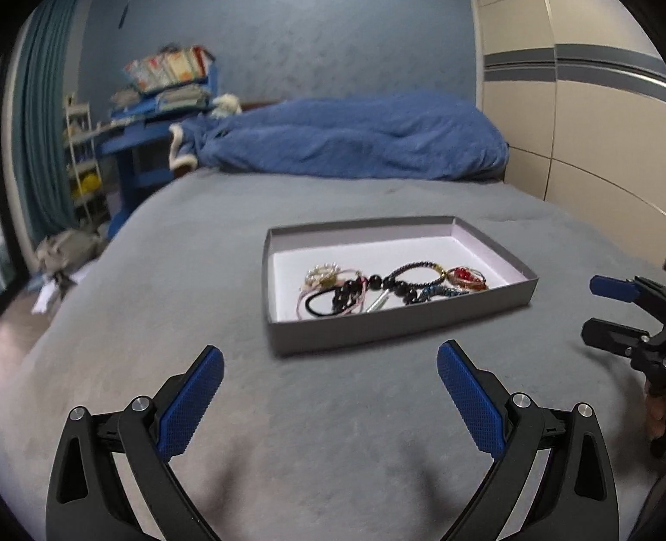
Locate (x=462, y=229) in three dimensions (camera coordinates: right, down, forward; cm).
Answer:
(20.4, -6.4, 37.8)

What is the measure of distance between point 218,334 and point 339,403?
0.415 ft

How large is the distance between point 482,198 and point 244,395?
31.62 inches

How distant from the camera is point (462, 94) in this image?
1.54m

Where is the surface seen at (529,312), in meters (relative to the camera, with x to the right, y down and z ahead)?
(0.228, 0.048, 0.244)

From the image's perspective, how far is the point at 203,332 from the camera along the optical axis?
0.732 feet

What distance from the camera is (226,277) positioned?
0.31m

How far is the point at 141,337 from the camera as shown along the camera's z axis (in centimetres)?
20.6

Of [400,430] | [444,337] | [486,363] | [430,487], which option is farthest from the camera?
[444,337]

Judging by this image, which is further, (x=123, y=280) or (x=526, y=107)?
(x=526, y=107)

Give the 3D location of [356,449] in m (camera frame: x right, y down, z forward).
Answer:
(0.015, 0.110, 0.136)

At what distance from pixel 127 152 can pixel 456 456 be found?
209.9 centimetres

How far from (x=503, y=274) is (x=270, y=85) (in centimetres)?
173.7

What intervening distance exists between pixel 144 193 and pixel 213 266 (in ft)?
5.83

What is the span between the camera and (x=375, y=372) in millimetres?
190

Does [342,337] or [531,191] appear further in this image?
[531,191]

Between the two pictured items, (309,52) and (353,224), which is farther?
(309,52)

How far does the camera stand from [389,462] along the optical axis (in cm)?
12.7

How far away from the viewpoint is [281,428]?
0.487ft

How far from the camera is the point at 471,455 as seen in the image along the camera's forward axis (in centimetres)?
12.2

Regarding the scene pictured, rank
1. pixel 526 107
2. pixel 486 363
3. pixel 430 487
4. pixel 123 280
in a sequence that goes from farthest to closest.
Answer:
pixel 526 107
pixel 123 280
pixel 486 363
pixel 430 487

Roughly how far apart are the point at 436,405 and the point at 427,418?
0.01m

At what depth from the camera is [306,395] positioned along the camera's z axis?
173mm
